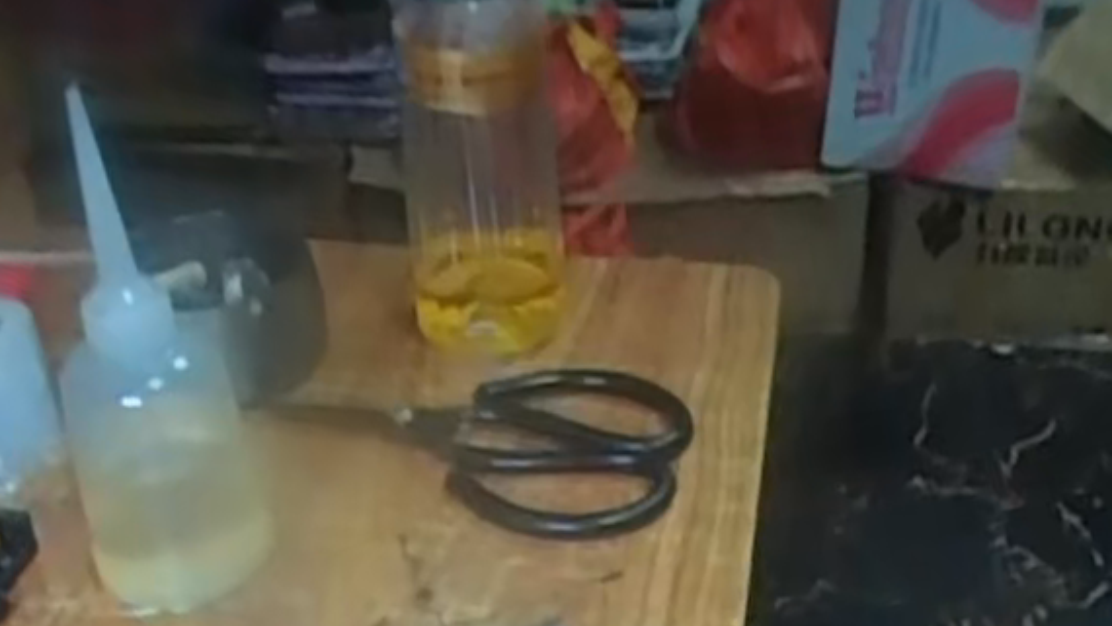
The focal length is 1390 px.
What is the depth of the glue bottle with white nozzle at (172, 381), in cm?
48.6
